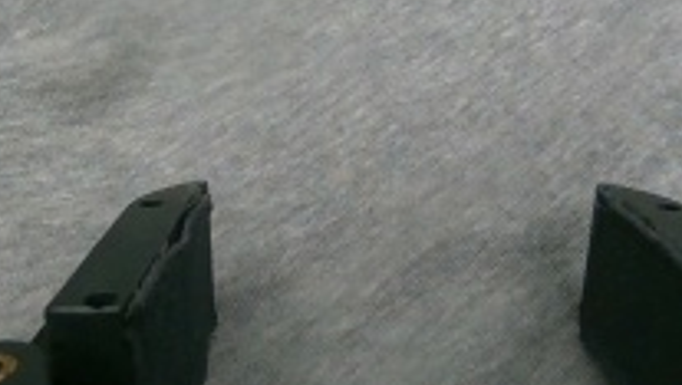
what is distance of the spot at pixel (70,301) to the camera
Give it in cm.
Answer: That's 6.8 cm.
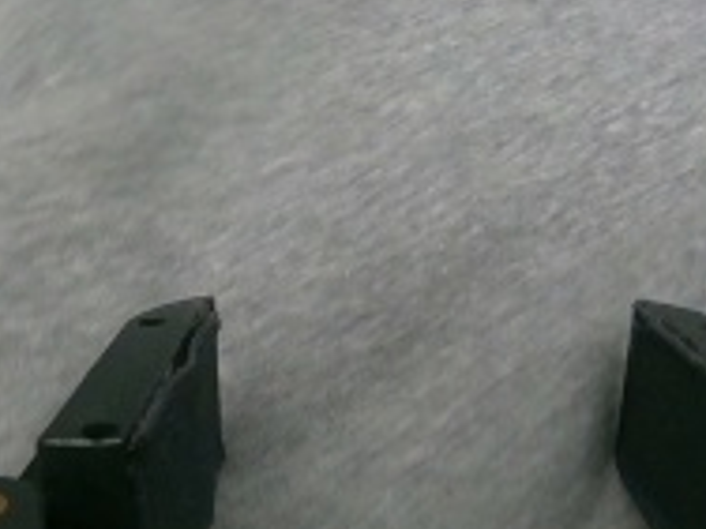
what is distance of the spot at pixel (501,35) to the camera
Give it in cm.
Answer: That's 14.3 cm.
